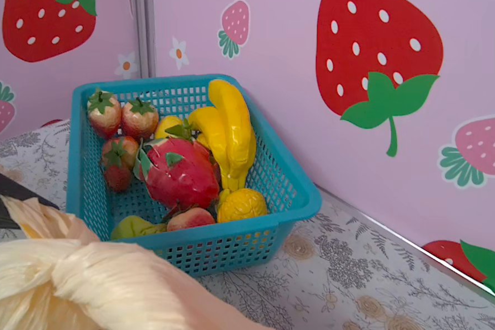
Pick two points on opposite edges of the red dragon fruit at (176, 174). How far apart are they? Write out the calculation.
Real size ≈ 9.4 cm
Edges: (142, 180), (214, 168)
Size in pixels = √((214 - 142)² + (180 - 168)²) = 73 px
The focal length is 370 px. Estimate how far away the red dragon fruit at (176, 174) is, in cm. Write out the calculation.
Distance = focal length × real size / size in pixels = 370 × 9.4 / 73 = 47.6 cm
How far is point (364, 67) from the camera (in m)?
0.498
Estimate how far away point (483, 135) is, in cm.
42.0
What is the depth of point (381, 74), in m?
0.484
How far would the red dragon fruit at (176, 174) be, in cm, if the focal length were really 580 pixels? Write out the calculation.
Distance = focal length × real size / size in pixels = 580 × 9.4 / 73 = 74.7 cm
